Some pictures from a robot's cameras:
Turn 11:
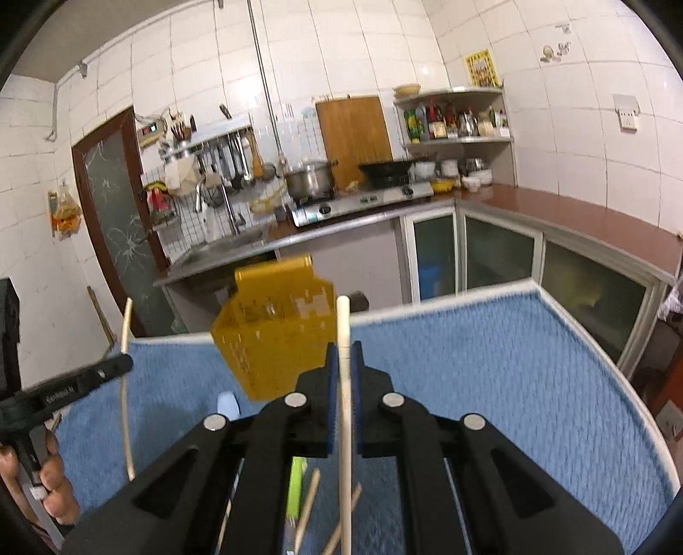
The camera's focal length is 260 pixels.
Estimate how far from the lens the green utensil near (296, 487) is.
Approximately 20.0 centimeters.

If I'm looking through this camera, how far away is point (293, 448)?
Approximately 6.0 centimeters.

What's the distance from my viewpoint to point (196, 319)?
Approximately 125.9 centimeters.

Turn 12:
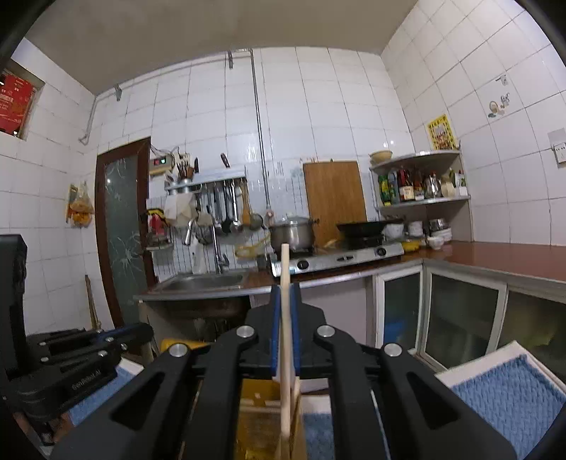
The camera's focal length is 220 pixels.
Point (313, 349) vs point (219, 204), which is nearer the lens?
Point (313, 349).

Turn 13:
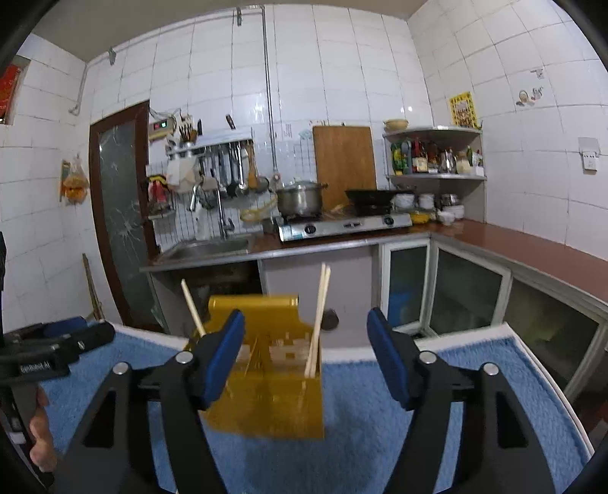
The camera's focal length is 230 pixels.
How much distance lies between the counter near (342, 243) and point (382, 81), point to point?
Approximately 143.5 centimeters.

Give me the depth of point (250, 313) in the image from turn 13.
Approximately 24.9 centimeters.

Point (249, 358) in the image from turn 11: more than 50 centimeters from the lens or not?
No.

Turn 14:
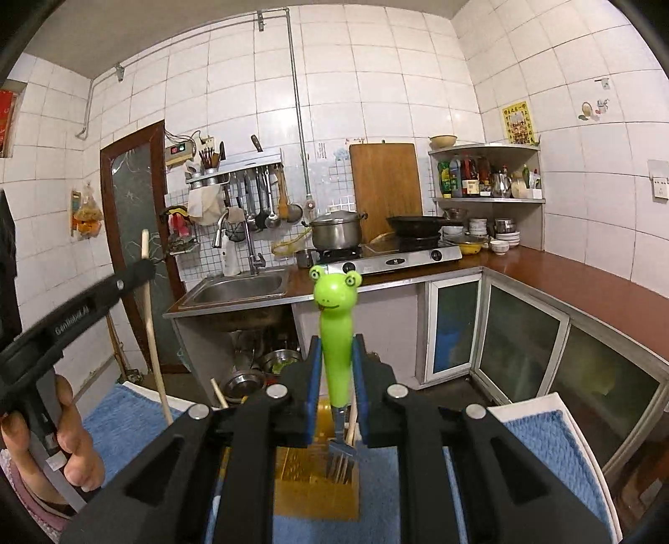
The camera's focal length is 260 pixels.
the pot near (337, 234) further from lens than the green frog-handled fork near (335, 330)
Yes.

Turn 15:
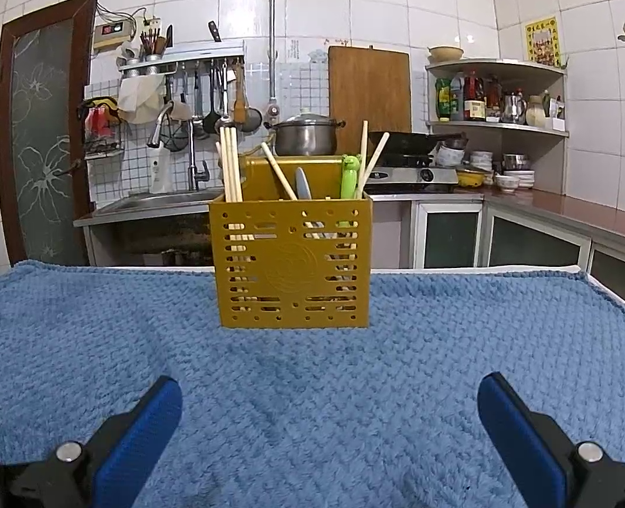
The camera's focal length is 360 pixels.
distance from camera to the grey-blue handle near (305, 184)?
Approximately 36.2 centimeters.

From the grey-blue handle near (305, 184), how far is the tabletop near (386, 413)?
Approximately 23.1 centimeters.

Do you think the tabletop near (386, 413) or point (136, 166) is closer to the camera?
The tabletop near (386, 413).

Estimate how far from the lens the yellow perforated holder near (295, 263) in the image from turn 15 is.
Approximately 33.8 centimeters.

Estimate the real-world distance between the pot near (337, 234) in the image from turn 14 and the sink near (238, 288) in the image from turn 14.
Approximately 54.8 centimeters.

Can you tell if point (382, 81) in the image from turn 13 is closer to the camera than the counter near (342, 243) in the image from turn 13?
No.

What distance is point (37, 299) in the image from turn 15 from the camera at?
Approximately 42.1 centimeters.

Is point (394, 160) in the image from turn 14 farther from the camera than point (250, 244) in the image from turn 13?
Yes.

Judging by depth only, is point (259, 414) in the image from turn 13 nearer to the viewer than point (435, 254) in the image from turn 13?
Yes.

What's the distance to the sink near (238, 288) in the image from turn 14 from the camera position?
Approximately 121.1 centimeters.

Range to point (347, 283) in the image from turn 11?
Approximately 129.8 centimeters.

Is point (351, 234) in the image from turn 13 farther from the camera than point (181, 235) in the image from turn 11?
No.

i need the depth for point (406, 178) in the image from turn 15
Approximately 130.0 centimeters.

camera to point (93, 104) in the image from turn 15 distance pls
Approximately 130.1 centimeters.

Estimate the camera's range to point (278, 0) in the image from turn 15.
Approximately 146.5 centimeters.

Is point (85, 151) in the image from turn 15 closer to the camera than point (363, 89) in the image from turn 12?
Yes.

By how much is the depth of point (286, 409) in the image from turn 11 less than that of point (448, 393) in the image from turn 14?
116.4 centimeters.

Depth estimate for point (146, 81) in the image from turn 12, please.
Approximately 143.3 centimeters.

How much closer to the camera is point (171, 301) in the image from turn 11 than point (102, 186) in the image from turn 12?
38.5 centimeters.

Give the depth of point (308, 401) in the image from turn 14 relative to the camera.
Approximately 7.3 centimeters.

